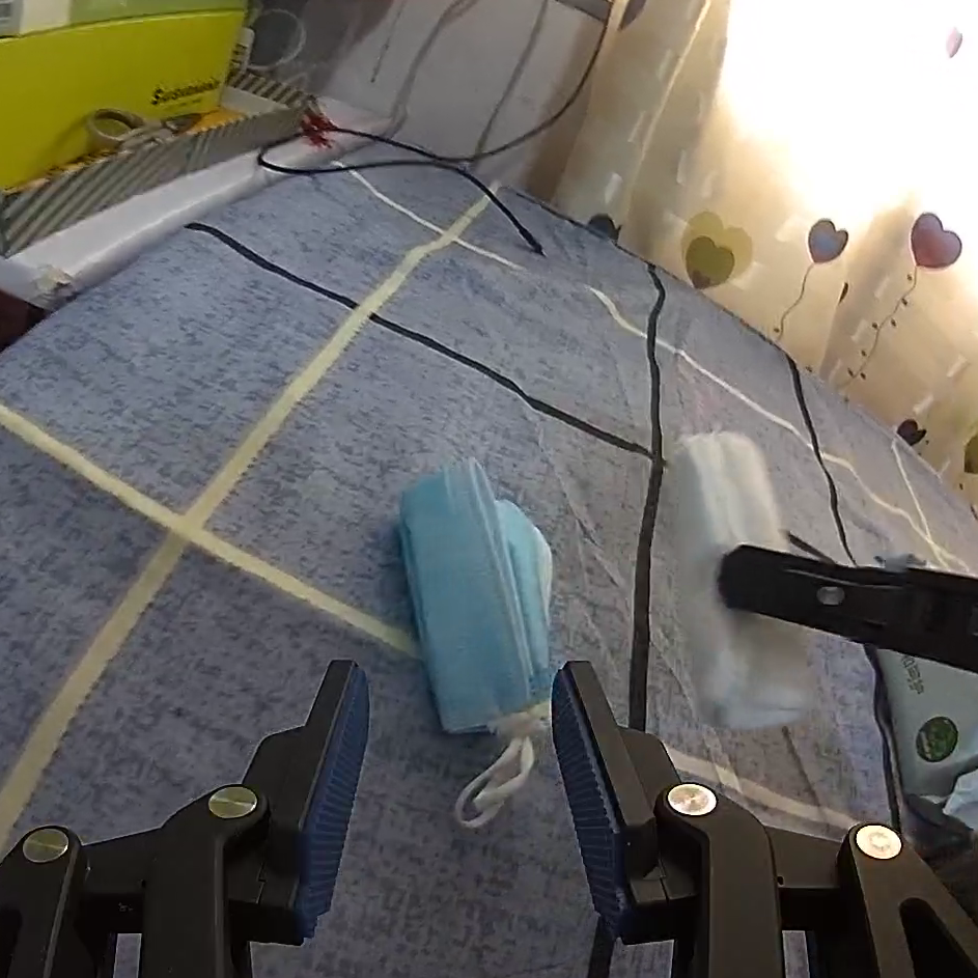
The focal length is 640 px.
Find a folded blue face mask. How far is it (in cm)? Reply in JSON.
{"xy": [475, 595], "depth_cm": 18.6}
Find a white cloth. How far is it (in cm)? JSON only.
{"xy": [728, 498], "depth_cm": 19.3}
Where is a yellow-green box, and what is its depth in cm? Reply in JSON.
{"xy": [45, 92], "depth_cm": 23.8}
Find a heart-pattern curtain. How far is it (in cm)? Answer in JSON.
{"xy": [926, 134], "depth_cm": 43.2}
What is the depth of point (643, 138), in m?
0.463
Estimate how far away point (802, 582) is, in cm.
15.3
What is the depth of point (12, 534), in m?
0.158
